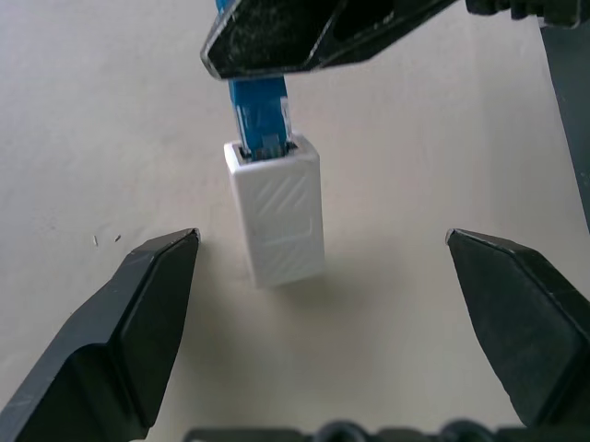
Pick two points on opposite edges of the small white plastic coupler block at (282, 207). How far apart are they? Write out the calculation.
Physical size ~ 2.0 cm
Endpoints: (239, 217), (320, 199)
Size in pixels = sqrt((320 - 239)**2 + (217 - 199)**2) = 83 px
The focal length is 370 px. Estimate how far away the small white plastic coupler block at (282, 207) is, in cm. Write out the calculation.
Distance from the camera = focal length * physical size / size in pixels = 370 * 2.0 / 83 = 8.9 cm
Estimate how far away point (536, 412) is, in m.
0.067
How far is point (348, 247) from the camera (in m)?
0.114
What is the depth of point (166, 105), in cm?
11.2
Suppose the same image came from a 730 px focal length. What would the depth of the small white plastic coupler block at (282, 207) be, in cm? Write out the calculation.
Distance from the camera = focal length * physical size / size in pixels = 730 * 2.0 / 83 = 17.6 cm
